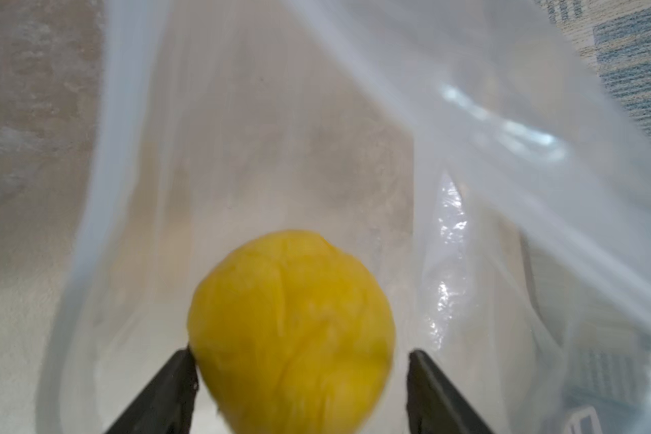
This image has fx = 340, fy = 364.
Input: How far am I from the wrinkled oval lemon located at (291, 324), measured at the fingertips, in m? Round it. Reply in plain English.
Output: From the end effector fingertips to the wrinkled oval lemon located at (291, 324) it is 0.02 m.
